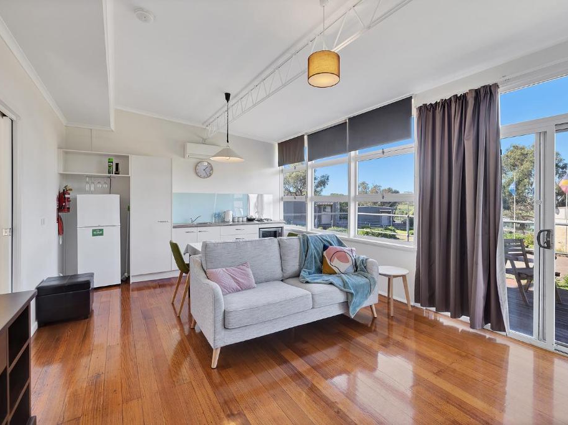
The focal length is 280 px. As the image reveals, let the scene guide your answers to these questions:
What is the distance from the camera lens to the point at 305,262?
3169 mm

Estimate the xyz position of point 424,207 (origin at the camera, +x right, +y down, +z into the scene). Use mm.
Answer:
(1662, -61, 3244)

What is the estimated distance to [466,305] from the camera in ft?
9.59

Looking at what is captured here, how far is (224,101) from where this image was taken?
4215 millimetres

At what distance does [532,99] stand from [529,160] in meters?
0.57

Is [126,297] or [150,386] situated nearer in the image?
[150,386]

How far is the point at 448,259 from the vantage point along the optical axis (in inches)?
120

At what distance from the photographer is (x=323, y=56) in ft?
6.06

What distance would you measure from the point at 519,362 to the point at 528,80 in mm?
2487

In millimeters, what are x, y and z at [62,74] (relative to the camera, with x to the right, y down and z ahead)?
(-2173, -1364, 2825)

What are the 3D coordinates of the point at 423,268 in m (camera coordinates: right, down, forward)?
(1.66, 0.66, 3.25)

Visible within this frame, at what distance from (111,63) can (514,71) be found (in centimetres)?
406

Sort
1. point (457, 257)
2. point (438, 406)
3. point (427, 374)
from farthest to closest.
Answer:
point (457, 257) → point (427, 374) → point (438, 406)

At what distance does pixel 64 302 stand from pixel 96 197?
1.74m

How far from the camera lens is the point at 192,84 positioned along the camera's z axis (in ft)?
11.9

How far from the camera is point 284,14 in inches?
87.7

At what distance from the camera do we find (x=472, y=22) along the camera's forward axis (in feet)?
7.01

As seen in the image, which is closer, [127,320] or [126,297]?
[127,320]

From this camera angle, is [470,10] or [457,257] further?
[457,257]

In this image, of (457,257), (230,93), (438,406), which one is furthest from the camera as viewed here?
(230,93)

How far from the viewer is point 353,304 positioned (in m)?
2.81

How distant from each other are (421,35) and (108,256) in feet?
16.0

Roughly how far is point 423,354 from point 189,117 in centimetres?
493
